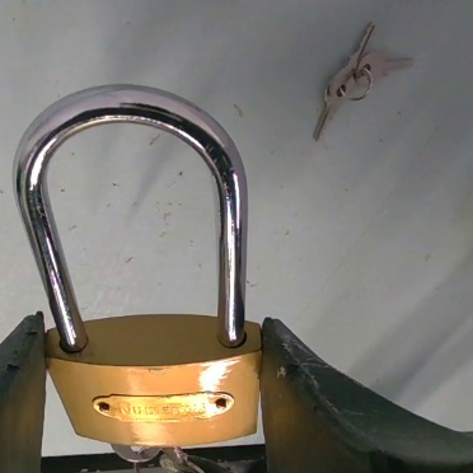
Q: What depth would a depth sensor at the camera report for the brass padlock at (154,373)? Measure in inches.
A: 5.4 in.
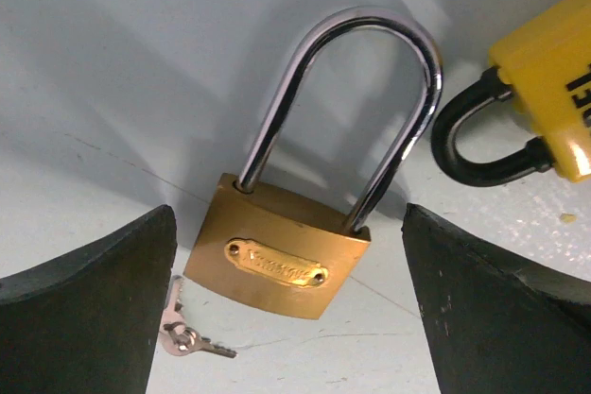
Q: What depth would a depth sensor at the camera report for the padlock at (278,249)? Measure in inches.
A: 5.6 in.
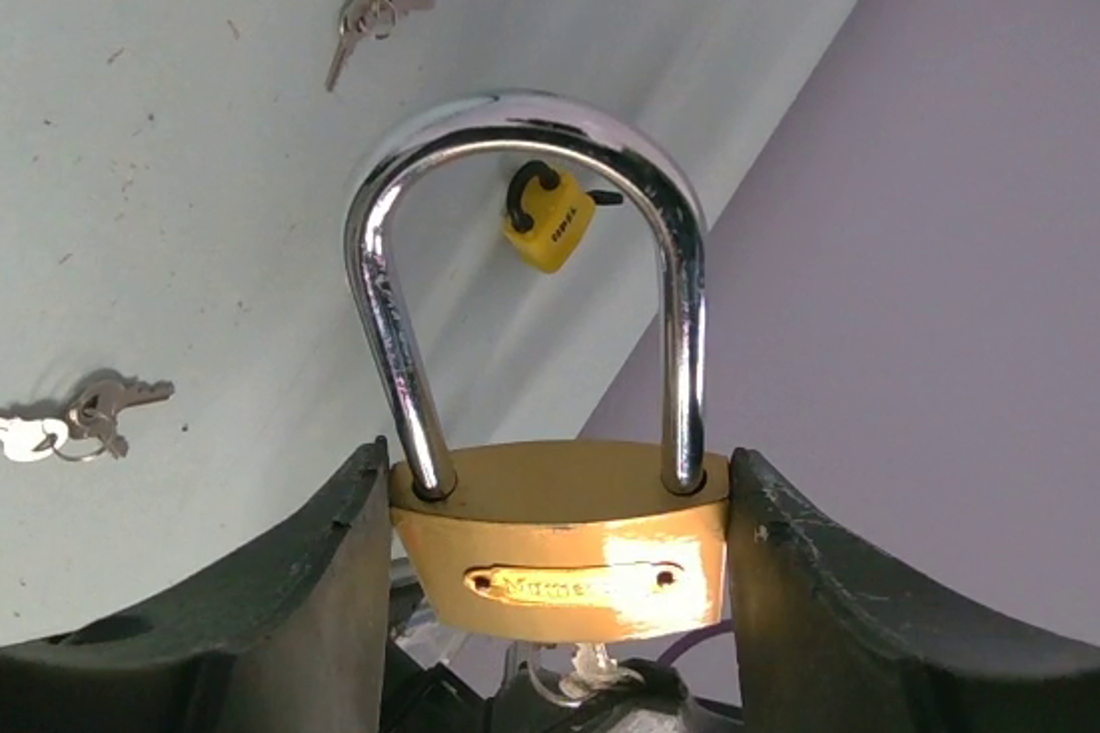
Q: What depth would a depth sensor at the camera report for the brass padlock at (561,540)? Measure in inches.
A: 5.2 in.
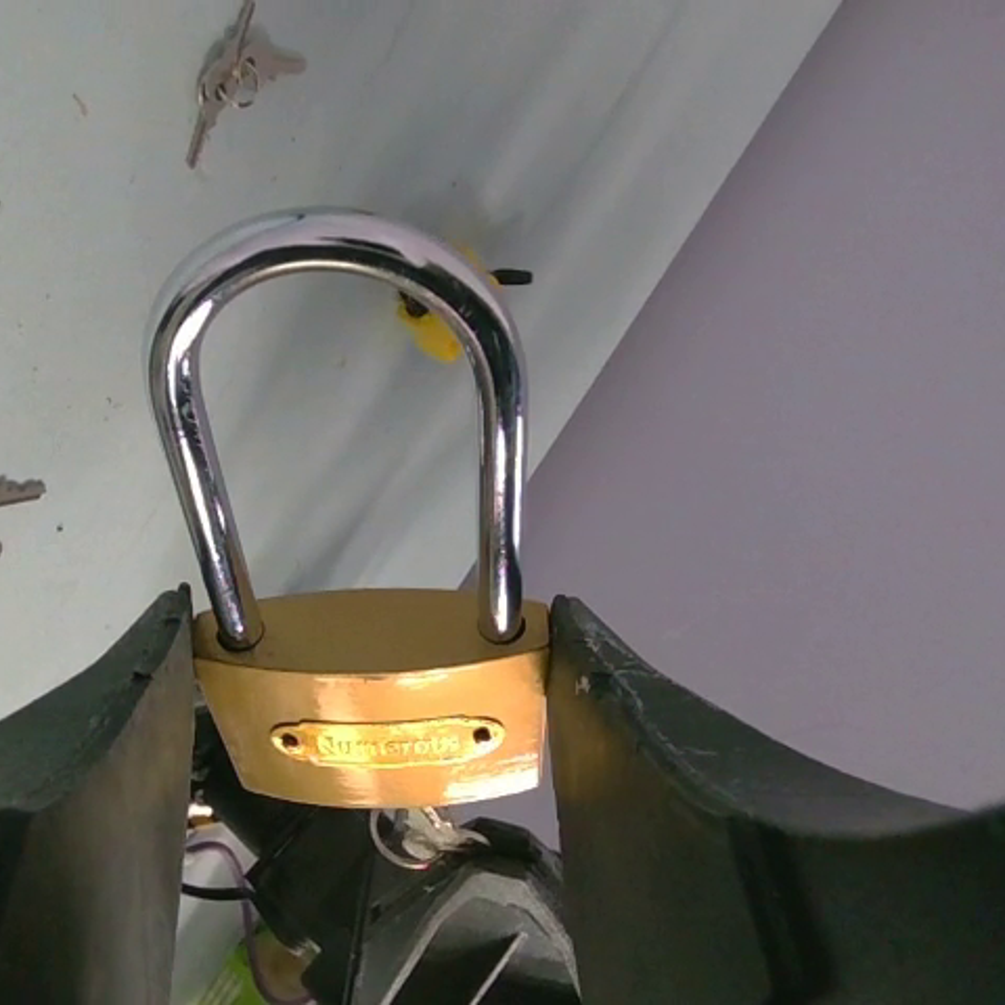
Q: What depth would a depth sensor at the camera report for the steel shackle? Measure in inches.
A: 4.0 in.
